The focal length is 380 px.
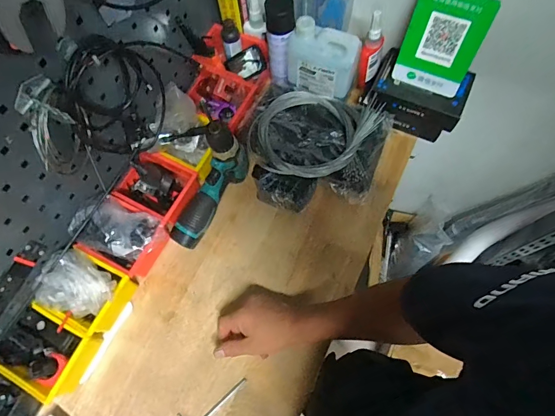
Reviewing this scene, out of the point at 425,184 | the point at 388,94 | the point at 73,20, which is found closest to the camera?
the point at 73,20

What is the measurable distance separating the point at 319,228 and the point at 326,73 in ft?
0.894

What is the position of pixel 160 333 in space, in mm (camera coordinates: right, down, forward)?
(-196, 210, 628)

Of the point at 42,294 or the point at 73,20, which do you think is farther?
the point at 42,294

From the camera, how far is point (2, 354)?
0.564 m

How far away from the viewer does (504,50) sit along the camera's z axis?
761mm

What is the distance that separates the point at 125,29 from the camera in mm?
560

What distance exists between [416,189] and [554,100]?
1.488ft

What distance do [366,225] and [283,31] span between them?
0.368m

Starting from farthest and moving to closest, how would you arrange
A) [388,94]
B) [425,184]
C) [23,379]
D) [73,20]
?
[425,184] → [388,94] → [23,379] → [73,20]

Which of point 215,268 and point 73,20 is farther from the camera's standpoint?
point 215,268

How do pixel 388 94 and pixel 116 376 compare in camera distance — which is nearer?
pixel 116 376

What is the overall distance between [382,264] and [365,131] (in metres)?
0.716

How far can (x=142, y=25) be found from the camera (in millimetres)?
589

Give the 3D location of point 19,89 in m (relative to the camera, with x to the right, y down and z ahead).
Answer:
(-0.310, -0.142, 0.450)

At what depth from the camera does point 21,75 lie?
44.6 centimetres

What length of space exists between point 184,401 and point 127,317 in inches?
6.61

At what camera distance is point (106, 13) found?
1.691ft

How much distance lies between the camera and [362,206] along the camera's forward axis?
0.680 m

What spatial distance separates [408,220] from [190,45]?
851 mm

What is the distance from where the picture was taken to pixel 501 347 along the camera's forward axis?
9.48 inches

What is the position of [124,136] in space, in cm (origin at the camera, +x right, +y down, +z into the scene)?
(-26.4, -12.3, 65.0)

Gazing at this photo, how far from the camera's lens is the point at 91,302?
0.580 m
